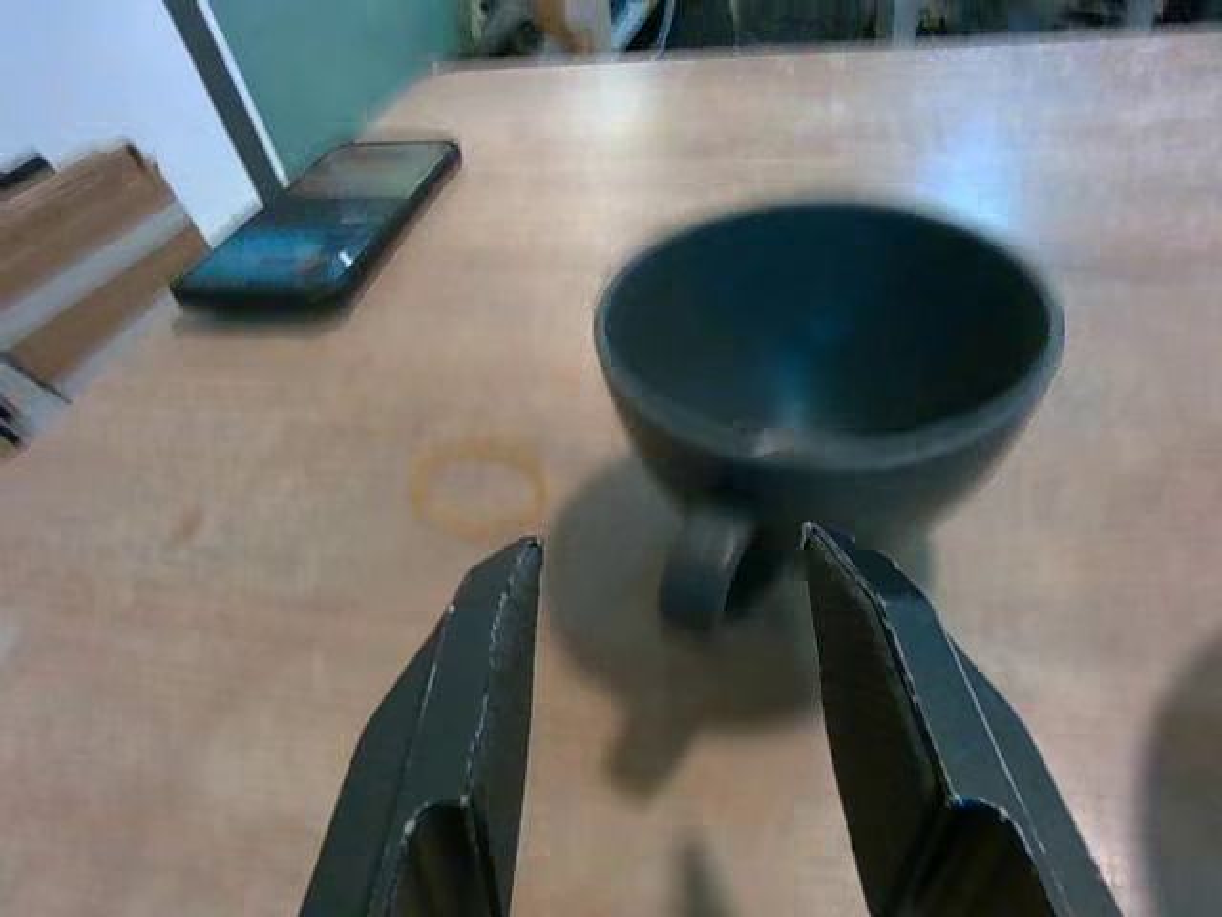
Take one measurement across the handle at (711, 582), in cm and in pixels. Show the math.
Physical size ~ 2.4 cm
Endpoints: (691, 630), (742, 513)
Size in the image = sqrt((742 - 691)**2 + (630 - 513)**2) = 128 px
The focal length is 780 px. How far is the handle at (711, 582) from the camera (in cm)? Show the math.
Distance = focal length * physical size / size in the image = 780 * 2.4 / 128 = 14.6 cm
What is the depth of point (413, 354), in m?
0.29
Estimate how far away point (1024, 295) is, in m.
0.17
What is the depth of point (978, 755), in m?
0.07
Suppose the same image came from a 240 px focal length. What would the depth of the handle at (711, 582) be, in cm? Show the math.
Distance = focal length * physical size / size in the image = 240 * 2.4 / 128 = 4.5 cm
